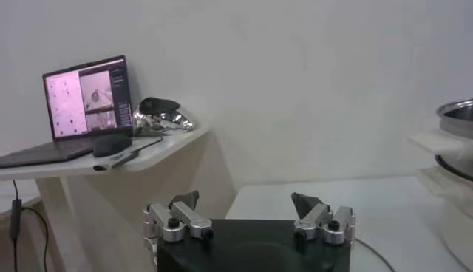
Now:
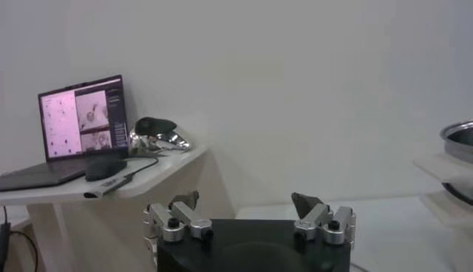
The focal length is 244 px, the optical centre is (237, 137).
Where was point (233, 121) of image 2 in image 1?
[236, 102]
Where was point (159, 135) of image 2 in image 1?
[162, 115]
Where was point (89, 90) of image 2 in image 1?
[93, 70]
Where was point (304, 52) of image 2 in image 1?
[306, 32]
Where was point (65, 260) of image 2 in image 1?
[74, 234]
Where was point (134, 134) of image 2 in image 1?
[138, 114]
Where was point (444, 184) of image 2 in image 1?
[436, 157]
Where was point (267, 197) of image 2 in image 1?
[267, 176]
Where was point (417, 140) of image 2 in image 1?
[416, 121]
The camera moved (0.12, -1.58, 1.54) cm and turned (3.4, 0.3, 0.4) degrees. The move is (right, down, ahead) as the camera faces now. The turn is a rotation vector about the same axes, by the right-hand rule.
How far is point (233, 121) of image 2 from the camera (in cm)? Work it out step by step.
Same point in image 1: (236, 102)
Lens distortion: small
Without the rotation = (236, 102) rotated by (-3.4, -0.3, -0.4) degrees = (235, 117)
Disparity in y = 117 - 121 = -4 px, too small to triangulate
Estimated depth ≈ 70.9 cm
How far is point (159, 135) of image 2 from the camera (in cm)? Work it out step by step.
Same point in image 1: (162, 115)
Lens distortion: small
Without the rotation = (162, 115) rotated by (-3.4, -0.3, -0.4) degrees = (161, 130)
Disparity in y = 130 - 135 = -5 px, too small to triangulate
Estimated depth ≈ 67.2 cm
